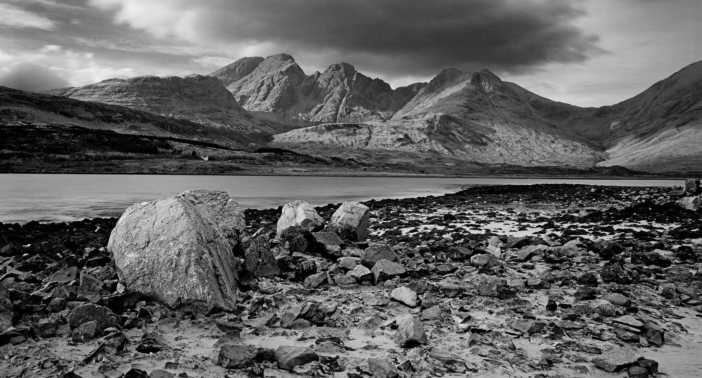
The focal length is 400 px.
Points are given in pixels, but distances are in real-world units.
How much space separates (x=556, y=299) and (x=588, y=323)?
1173 mm

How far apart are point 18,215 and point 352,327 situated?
3109cm

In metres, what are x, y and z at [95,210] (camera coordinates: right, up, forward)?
(-20.42, -1.73, 31.66)

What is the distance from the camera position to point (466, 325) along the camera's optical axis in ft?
22.4

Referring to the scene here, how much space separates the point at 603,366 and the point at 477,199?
122 feet

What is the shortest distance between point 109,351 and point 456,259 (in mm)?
9181

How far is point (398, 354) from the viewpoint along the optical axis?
5.91 m

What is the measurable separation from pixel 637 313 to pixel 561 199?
39.2 m

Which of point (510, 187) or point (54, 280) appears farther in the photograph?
point (510, 187)

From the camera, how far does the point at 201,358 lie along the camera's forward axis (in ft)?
18.7

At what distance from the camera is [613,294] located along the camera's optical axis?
8070 mm

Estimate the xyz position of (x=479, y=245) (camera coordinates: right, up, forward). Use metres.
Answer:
(4.52, -2.01, 14.00)

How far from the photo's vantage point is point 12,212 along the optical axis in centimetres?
2883

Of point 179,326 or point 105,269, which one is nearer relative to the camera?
point 179,326

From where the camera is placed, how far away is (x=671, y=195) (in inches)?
1625

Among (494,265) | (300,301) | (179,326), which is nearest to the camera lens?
(179,326)

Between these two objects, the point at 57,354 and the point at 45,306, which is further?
the point at 45,306

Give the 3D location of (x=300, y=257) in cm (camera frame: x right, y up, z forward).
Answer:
(-143, -195, 1124)

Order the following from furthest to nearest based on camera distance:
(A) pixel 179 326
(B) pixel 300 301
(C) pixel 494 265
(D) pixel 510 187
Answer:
(D) pixel 510 187 > (C) pixel 494 265 > (B) pixel 300 301 > (A) pixel 179 326

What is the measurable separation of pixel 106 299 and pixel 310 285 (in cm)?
403

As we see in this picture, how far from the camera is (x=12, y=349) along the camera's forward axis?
558cm

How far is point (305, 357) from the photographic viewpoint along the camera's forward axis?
5555 millimetres

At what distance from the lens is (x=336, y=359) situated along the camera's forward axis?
5.71 metres
